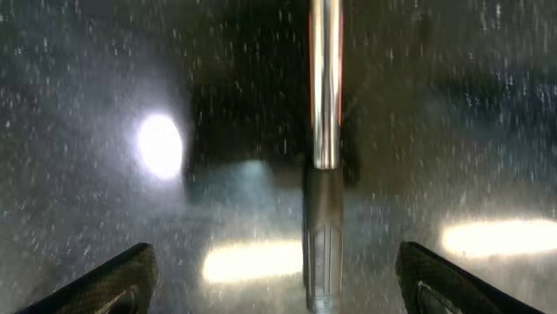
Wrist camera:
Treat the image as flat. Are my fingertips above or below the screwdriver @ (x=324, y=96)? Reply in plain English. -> The fingertips appear below the screwdriver @ (x=324, y=96) in the image.
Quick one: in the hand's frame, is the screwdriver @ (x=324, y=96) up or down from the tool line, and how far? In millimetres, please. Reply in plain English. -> For the arm to point straight at the screwdriver @ (x=324, y=96), its up/down shift in gripper coordinates is 45 millimetres up.
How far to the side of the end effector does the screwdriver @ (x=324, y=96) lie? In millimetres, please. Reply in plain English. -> The left-right offset of the screwdriver @ (x=324, y=96) with respect to the end effector is 16 millimetres right.
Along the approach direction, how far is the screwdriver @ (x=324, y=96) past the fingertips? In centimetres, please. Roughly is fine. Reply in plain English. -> Moving straight along its axis, the tool tip reaches the level of the screwdriver @ (x=324, y=96) after 3 centimetres.
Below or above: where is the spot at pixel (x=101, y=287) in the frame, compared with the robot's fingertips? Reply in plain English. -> The spot at pixel (x=101, y=287) appears below the robot's fingertips in the frame.
